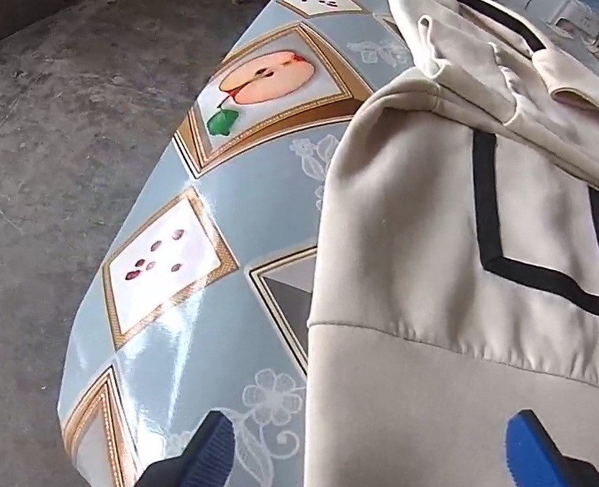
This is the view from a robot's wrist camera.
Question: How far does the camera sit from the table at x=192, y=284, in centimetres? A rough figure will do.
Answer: 19 cm.

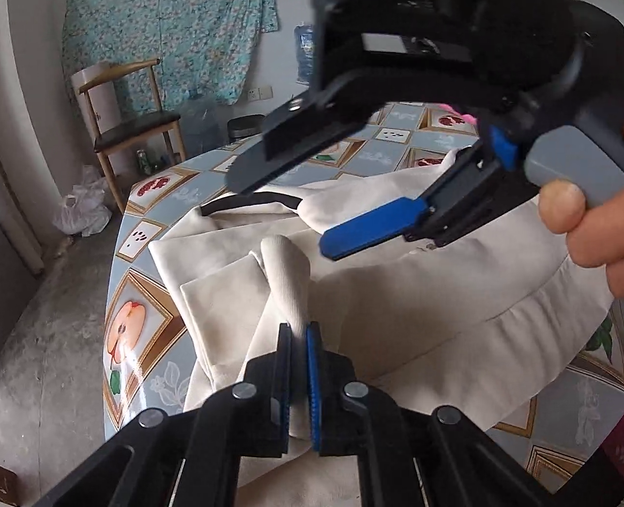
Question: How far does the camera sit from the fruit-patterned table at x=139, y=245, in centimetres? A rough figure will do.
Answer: 32 cm.

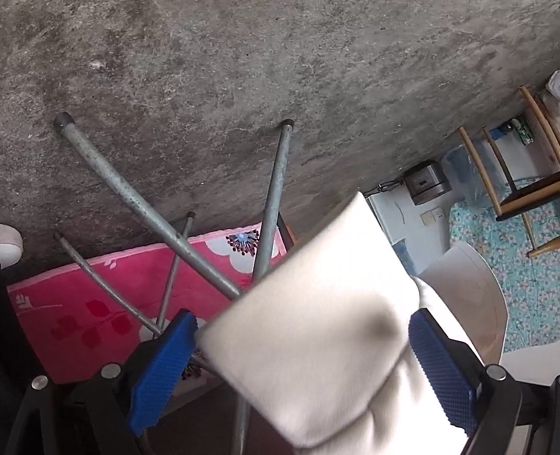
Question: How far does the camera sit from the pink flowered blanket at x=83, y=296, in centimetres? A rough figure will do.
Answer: 55 cm.

